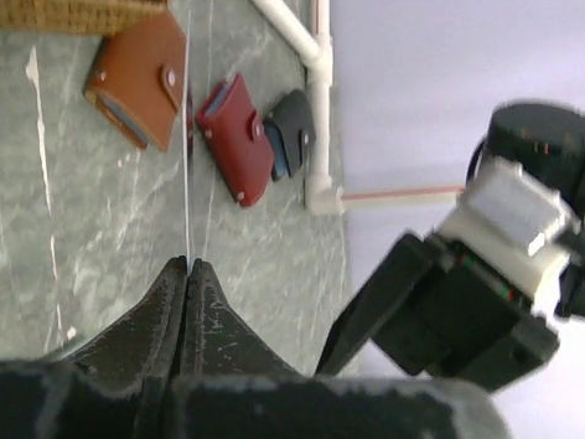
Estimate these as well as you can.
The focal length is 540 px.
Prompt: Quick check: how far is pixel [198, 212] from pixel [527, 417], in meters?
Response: Straight line: 0.637 meters.

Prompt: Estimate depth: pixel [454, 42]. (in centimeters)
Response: Close to 83.3 centimeters.

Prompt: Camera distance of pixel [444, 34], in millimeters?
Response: The depth is 837 millimeters.

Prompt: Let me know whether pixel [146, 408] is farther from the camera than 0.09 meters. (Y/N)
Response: N

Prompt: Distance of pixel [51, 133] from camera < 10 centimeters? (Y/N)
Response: N

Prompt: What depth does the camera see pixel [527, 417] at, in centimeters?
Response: The depth is 84.0 centimeters.

